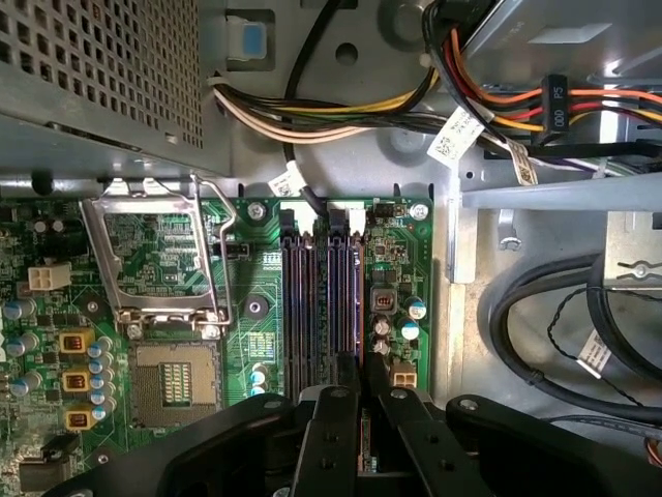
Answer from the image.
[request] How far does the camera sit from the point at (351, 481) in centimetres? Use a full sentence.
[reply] Seen from the camera, the point at (351, 481) lies at a depth of 7.3 centimeters.
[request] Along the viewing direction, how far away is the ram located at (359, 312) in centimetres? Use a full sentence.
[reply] From the viewpoint of this photo, the ram located at (359, 312) is 17.4 centimeters away.
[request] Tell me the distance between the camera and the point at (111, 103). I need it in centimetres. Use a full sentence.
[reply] Along the camera's viewing axis, the point at (111, 103) is 8.8 centimeters out.
